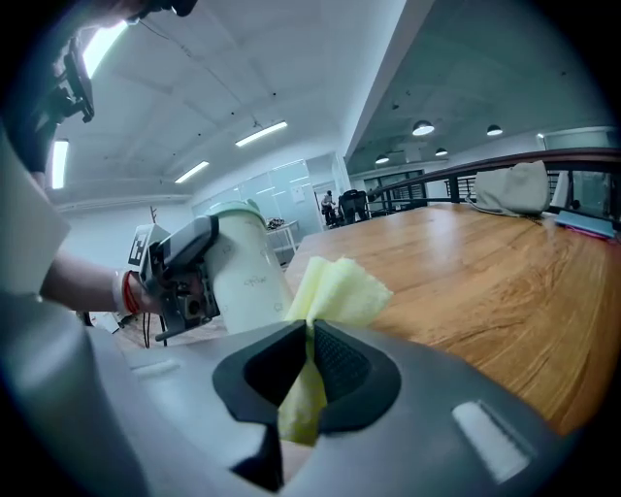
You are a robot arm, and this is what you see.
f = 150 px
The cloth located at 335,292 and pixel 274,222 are 309.8 cm apart.
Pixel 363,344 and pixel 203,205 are 572.9 cm apart.
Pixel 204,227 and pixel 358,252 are 37.2 cm apart.
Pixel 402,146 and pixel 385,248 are 652.4 cm apart.
